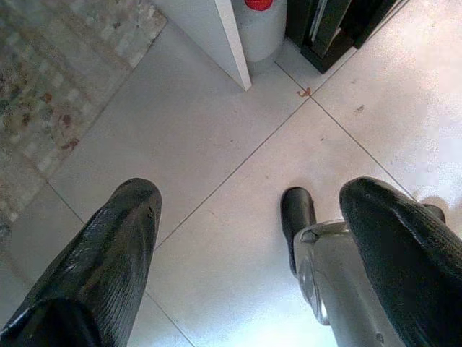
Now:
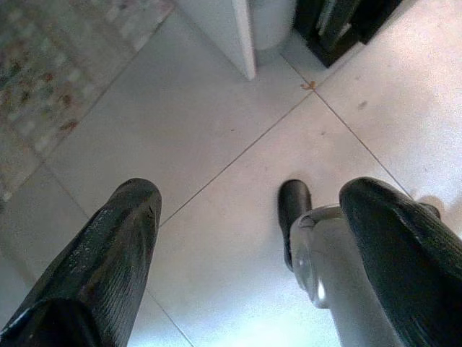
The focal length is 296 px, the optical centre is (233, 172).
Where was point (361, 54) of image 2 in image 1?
[355, 58]
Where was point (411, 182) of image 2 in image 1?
[412, 183]
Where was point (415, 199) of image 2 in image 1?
[418, 200]
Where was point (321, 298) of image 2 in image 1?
[324, 315]
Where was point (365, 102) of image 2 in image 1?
[362, 106]
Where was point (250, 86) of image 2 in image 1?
[247, 96]
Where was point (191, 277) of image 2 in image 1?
[198, 289]
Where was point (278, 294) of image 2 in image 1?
[285, 302]
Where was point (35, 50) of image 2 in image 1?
[34, 72]
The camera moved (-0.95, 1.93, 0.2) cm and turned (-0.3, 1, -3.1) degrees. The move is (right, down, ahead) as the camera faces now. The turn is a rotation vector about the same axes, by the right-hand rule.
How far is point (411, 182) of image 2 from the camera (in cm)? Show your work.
Match in image 1: (412, 183)
Lens distortion: small
Without the rotation = (412, 183) rotated by (0.3, -1, 3.1) degrees = (404, 191)
Shift in y = 191 - 182 = 9 px, too small to triangulate
Depth by eye ≈ 60.4 cm
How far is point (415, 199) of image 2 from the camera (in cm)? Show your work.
Match in image 1: (418, 200)
Lens distortion: small
Without the rotation = (418, 200) rotated by (0.3, -1, 3.1) degrees = (409, 208)
Shift in y = 208 - 199 = 9 px, too small to triangulate
Depth by eye ≈ 60.4 cm
